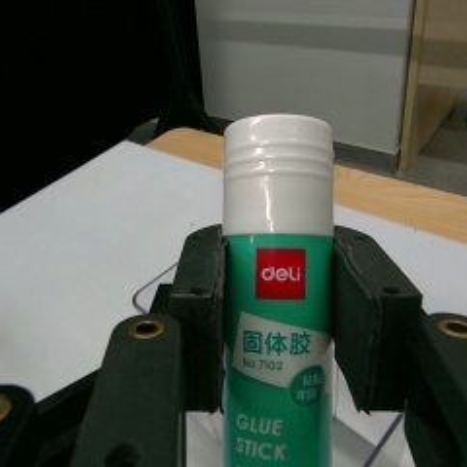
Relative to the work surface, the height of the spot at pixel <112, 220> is 0.0 inches.
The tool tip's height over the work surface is 6.9 inches.
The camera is 10.0 inches above the work surface.
